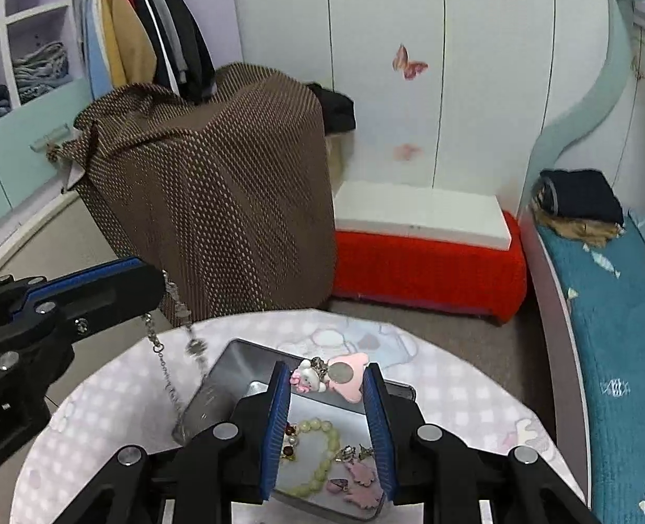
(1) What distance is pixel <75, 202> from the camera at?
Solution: The camera is 64.6 cm from pixel <75, 202>.
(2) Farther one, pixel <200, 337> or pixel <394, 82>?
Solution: Looks like pixel <394, 82>.
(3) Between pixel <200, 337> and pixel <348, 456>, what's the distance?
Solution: About 19.9 cm, straight-line.
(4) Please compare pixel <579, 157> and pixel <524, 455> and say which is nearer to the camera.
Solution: It's pixel <524, 455>.
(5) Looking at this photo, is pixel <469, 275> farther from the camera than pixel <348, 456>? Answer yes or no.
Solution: Yes
